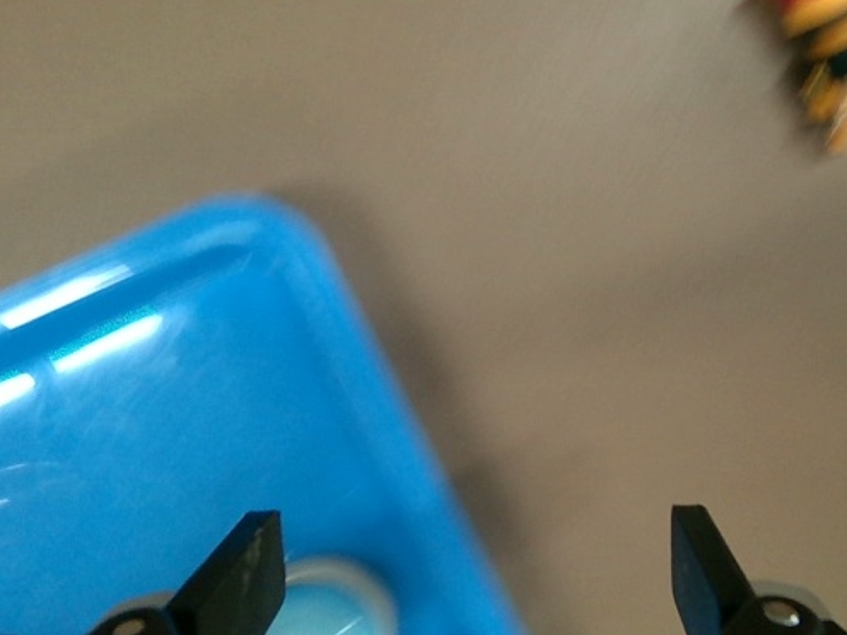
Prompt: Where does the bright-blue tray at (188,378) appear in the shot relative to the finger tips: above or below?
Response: above

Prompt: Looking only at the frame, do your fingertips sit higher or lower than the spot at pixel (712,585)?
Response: higher

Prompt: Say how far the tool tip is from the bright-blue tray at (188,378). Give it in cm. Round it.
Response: 16 centimetres

